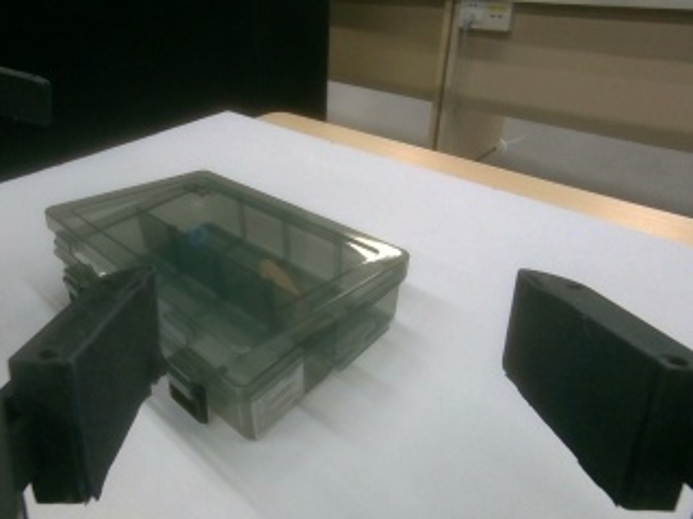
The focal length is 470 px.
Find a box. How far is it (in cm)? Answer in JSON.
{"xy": [295, 277], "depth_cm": 33.8}
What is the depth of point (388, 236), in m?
0.380
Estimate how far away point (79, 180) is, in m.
0.496
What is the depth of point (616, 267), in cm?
33.5
